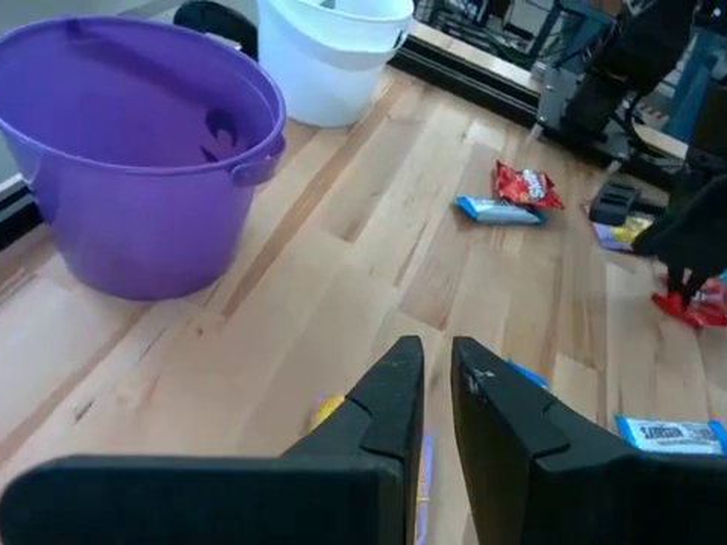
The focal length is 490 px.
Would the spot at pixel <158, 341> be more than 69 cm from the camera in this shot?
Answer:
nope
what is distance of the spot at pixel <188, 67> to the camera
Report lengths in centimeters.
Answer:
approximately 33.8 cm
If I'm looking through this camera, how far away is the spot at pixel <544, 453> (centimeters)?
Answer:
approximately 5.7 cm
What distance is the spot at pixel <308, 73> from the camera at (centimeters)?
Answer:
approximately 44.6 cm
